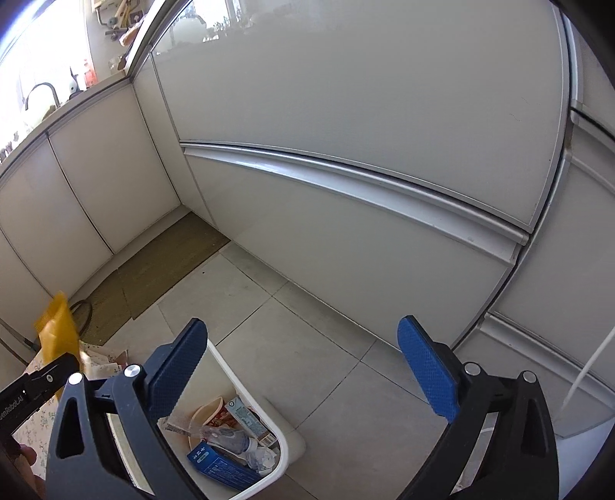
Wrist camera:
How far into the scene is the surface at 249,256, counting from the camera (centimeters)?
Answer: 77.6 centimeters
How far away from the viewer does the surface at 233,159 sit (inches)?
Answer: 15.4 inches
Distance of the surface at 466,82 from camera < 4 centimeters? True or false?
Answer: false
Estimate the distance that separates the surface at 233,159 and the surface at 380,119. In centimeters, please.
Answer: 29.8 centimeters
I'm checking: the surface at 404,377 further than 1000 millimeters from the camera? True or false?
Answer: false
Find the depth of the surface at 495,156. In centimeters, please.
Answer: 11.8 centimeters
